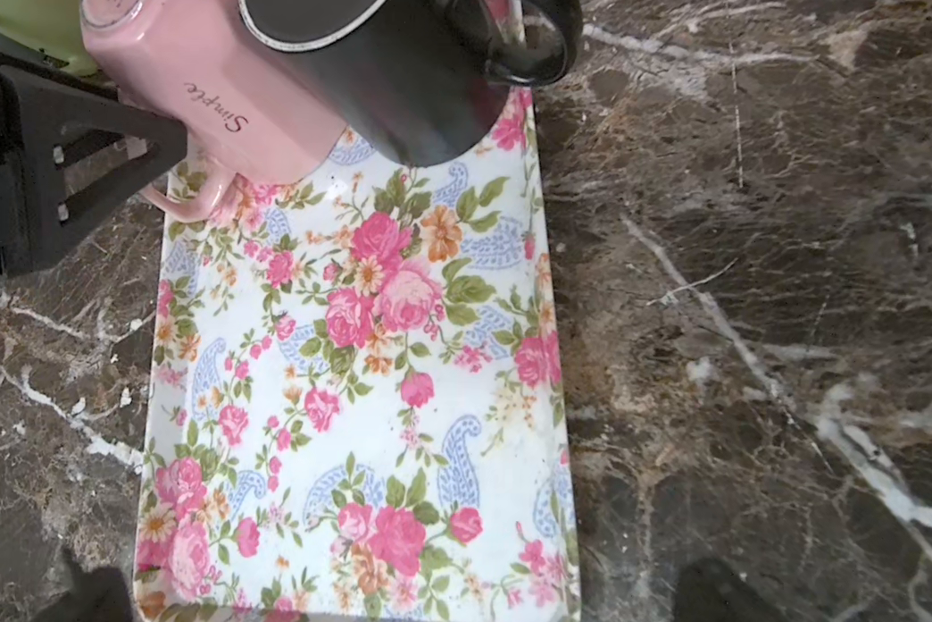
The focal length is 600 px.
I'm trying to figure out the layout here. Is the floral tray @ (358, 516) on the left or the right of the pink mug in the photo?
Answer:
right
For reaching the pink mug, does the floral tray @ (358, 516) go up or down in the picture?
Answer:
up
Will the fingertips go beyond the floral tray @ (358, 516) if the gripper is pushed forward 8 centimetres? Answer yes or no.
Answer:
No.
